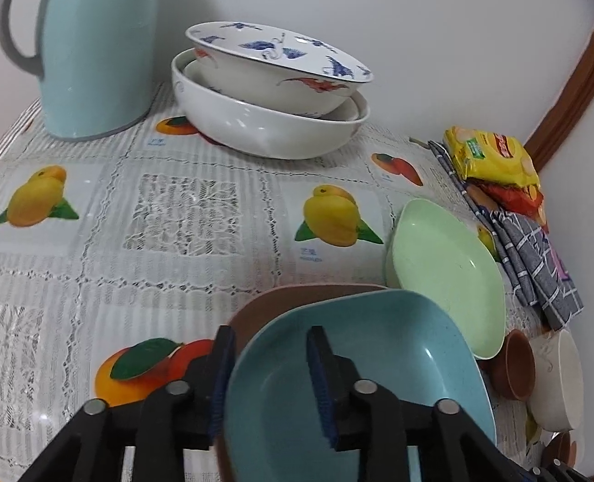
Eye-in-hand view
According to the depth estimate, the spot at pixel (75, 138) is 19.3 cm from the camera.
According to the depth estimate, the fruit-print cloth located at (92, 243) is 14.7 cm from the camera.
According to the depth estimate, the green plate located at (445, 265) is 25.6 cm from the camera.
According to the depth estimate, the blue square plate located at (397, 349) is 14.7 cm from the camera.
